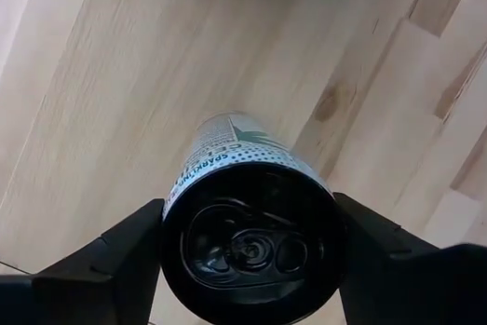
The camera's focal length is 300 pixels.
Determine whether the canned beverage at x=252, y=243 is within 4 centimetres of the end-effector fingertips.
Yes

